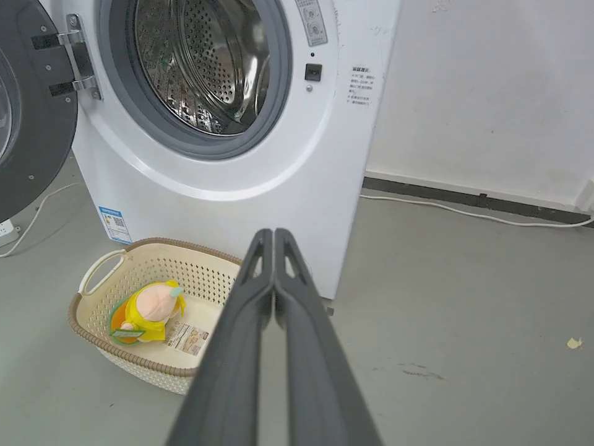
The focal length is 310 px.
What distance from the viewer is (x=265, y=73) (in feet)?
2.597

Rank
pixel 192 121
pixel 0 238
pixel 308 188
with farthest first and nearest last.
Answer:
pixel 0 238 > pixel 192 121 > pixel 308 188

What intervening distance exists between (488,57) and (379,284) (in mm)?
641

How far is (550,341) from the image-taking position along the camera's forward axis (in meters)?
0.675

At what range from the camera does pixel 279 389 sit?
52.6cm

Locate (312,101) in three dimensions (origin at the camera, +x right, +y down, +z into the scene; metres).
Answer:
(0.022, -0.179, 0.449)

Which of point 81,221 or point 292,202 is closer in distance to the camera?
point 292,202

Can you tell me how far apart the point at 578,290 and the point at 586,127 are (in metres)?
0.428

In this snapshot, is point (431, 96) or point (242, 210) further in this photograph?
point (431, 96)

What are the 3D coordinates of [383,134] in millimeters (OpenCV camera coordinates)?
(271, -281, 984)

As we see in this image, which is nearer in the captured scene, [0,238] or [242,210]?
[242,210]

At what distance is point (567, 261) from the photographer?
86.9 cm

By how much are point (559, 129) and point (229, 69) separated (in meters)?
0.908

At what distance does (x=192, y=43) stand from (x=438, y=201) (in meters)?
0.881

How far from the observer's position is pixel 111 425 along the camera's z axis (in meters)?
0.474

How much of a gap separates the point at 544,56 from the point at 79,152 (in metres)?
1.118

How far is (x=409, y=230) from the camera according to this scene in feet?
3.100

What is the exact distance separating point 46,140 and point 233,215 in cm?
35.7

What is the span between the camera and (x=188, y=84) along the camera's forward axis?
73.2 cm

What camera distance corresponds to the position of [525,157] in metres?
0.927

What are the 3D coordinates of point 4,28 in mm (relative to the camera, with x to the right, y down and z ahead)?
(-420, -281, 377)

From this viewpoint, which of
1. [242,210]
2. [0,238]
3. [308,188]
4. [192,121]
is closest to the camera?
[308,188]

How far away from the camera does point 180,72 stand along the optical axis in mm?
688
